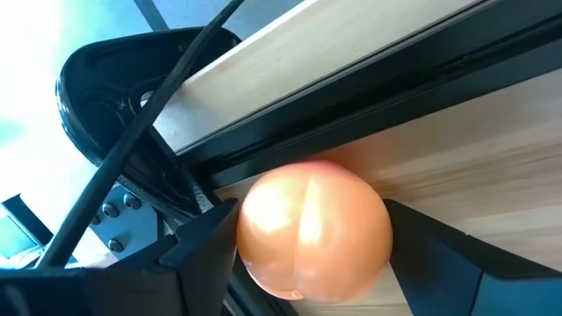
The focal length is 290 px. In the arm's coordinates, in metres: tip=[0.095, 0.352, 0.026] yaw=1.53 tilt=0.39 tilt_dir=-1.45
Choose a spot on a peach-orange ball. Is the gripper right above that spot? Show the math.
Peach-orange ball: pixel (313, 230)
Going straight down, the gripper lands at: (309, 210)
Error right in the image: about 0.008 m
Error up in the image: about 0.007 m (measured parallel to the ground, though from here the point appears below the landing spot)
Image right, in the arm's axes = (cos(yaw), sin(yaw)) = (cos(1.53), sin(1.53)) = (0.041, 0.999)
Image up, in the arm's axes = (-sin(yaw), cos(yaw)) = (-0.999, 0.041)
Move = error right * image right + error up * image up = 0.008 * (0.041, 0.999) + 0.007 * (-0.999, 0.041) = (-0.007, 0.008) m
Target = tip + move = (0.095, 0.352) + (-0.007, 0.008) = (0.088, 0.360) m
Distance to move = sqrt((-0.007)^2 + 0.008^2) = 0.011 m
Lined up (within 0.02 m)? 0.011 < 0.02, so yes
